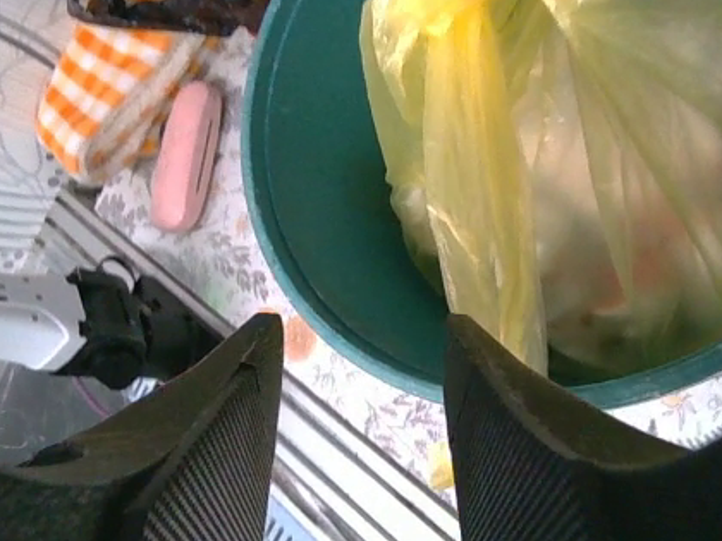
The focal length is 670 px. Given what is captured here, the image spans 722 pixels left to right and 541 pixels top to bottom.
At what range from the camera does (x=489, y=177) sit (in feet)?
0.532

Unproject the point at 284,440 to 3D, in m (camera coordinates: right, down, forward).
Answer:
(-0.064, 0.141, 0.564)

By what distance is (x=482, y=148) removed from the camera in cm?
16.1

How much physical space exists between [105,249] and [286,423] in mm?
358

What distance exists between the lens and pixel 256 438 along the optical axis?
0.116 metres

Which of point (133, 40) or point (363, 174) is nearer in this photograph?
point (363, 174)

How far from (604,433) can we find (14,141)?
0.863 m

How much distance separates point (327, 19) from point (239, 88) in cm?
42.8

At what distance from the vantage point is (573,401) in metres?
0.093

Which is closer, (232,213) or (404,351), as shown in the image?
(404,351)

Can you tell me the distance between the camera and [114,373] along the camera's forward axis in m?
0.569

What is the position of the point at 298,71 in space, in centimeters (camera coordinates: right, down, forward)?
(-2.9, -9.2, 30.4)

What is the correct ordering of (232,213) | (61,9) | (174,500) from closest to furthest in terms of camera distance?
(174,500) → (232,213) → (61,9)

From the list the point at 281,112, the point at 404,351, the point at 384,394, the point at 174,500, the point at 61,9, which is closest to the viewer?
the point at 174,500

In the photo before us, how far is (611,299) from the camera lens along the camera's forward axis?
289mm

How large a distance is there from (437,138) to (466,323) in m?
0.056

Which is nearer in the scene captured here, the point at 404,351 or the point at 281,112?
the point at 404,351

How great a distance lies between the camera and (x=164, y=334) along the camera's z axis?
62.3cm

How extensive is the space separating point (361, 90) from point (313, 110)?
3.3 centimetres

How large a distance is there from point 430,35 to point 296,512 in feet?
1.516

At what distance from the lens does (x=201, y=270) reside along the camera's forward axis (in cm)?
69.6

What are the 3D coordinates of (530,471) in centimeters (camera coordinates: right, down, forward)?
(1.9, 2.2, 7.5)

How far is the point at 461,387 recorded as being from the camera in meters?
0.119
